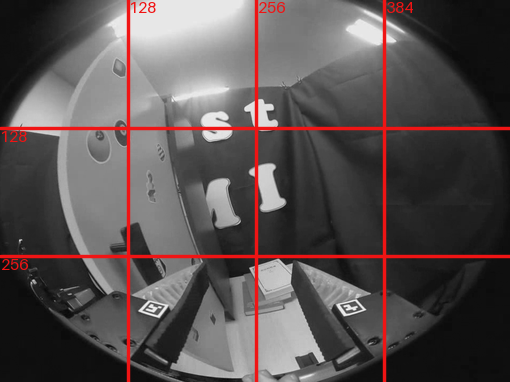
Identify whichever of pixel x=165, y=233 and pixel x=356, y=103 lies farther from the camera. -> Pixel x=356, y=103.
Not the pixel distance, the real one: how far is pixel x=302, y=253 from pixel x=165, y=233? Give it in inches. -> Roughly 35.2 inches.
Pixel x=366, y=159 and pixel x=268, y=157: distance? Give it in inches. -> Roughly 21.6 inches.
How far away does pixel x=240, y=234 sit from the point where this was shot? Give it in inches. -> Roughly 35.3 inches.
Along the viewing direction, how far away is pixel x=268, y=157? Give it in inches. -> Roughly 38.2 inches.
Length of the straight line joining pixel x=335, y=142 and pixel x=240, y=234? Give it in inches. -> Roughly 30.4 inches.
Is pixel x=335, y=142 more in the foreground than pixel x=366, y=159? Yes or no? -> No.
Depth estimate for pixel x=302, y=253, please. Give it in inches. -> Roughly 37.3 inches.
